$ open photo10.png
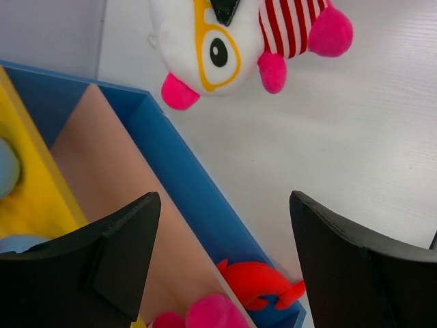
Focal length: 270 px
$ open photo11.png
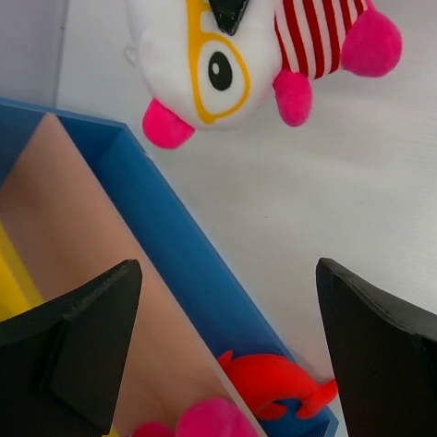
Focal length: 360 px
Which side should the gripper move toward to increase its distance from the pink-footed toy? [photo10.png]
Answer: Left
